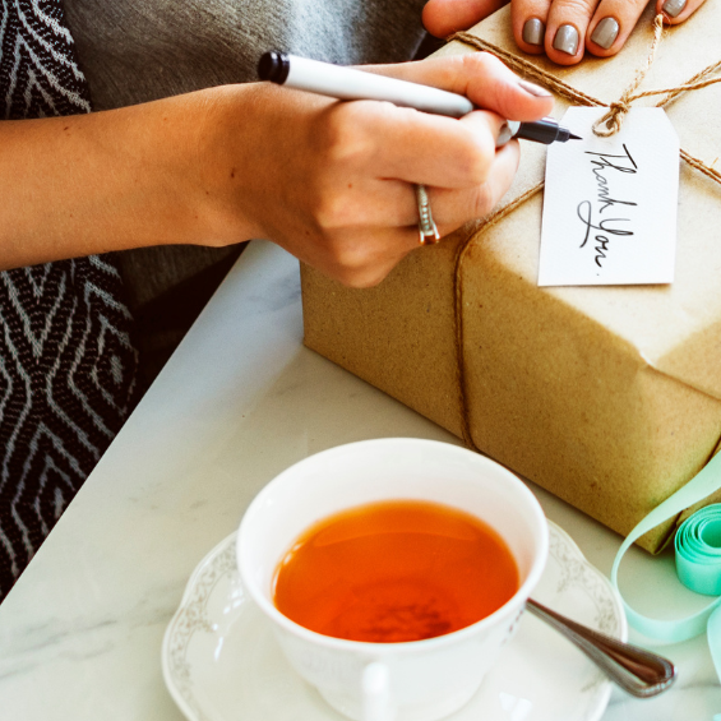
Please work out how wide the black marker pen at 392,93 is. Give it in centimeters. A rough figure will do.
around 1 centimeter
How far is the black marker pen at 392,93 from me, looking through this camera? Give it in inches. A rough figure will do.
around 27 inches
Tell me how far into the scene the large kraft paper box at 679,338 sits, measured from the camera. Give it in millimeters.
around 658 millimeters
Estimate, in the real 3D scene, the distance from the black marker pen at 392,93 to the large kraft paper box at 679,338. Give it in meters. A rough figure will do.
around 0.14 meters
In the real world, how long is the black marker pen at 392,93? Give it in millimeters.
around 121 millimeters
